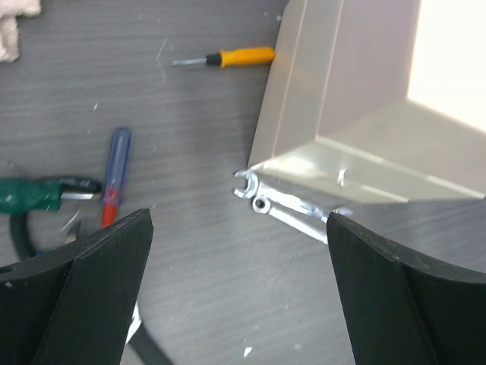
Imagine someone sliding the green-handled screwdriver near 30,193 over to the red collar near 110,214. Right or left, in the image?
Right
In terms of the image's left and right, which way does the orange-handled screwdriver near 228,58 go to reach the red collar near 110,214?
Left
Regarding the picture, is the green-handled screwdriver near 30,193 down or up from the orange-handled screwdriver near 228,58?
Down
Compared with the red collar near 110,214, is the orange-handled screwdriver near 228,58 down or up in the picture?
Up
